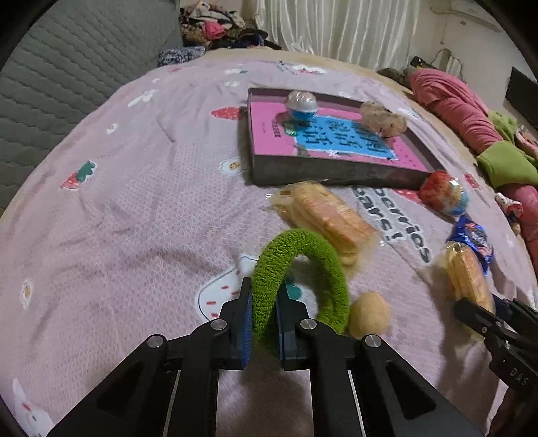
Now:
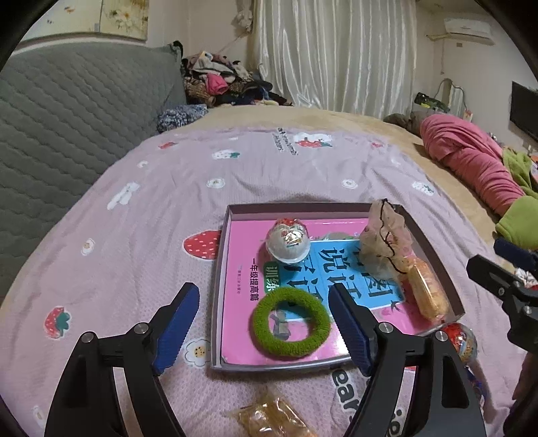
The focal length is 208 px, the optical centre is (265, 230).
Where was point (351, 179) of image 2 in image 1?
[345, 92]
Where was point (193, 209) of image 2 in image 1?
[215, 96]
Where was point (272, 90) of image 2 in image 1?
[267, 38]
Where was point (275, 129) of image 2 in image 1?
[276, 61]
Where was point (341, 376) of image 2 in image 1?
[359, 190]
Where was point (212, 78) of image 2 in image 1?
[210, 24]
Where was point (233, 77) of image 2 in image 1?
[230, 25]
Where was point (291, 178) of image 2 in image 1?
[295, 84]
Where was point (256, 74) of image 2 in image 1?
[251, 23]
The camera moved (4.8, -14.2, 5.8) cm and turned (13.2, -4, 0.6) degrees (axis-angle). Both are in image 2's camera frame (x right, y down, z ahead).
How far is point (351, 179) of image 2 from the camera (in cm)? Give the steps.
In image 1: (345, 92)
Lens distortion: too large to triangulate
Depth ≈ 41.9 cm
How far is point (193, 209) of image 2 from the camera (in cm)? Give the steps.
In image 1: (215, 96)
Lens distortion: too large to triangulate
Depth ≈ 33.9 cm
